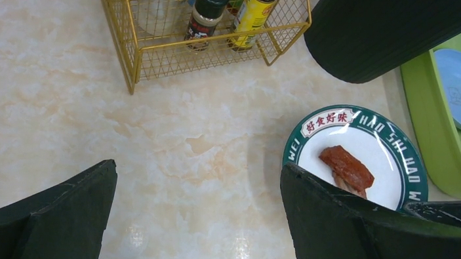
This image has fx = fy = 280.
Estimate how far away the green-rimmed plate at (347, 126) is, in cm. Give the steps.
True span ≈ 19.8 cm
Edge pixels: (298, 124), (426, 179)
Span in pixels = √((426 - 298)² + (179 - 124)²) = 139 px
Distance = focal length · true span / span in pixels = 280 · 19.8 / 139 = 39.9 cm
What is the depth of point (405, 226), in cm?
6.8
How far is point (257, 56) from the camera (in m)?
0.51
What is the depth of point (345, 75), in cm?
52.5
